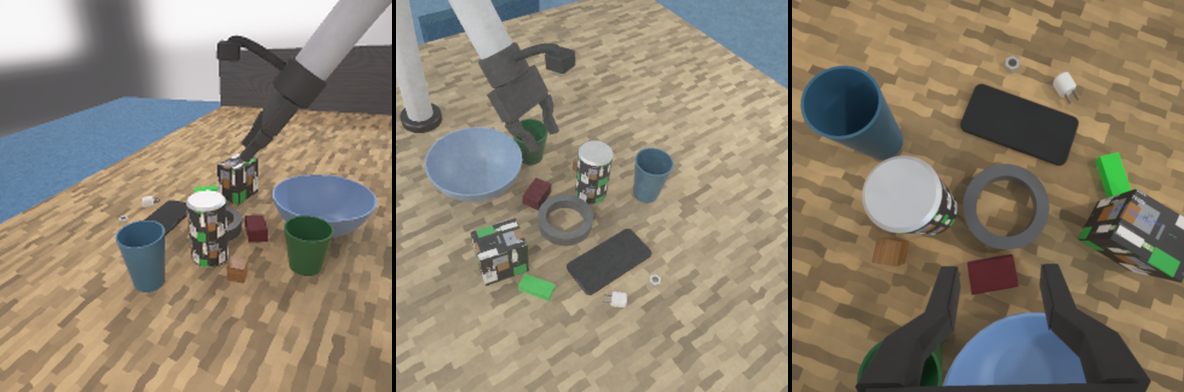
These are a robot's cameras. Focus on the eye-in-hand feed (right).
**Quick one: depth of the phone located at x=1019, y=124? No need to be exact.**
about 337 mm

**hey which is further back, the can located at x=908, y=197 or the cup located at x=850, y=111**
the cup

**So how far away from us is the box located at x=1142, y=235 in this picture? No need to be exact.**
about 233 mm

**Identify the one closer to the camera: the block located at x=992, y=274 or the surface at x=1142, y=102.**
the block located at x=992, y=274

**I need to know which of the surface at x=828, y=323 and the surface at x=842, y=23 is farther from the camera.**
the surface at x=842, y=23

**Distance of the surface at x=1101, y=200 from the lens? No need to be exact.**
about 328 mm

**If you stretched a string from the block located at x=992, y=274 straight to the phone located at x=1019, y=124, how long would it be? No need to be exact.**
about 200 mm

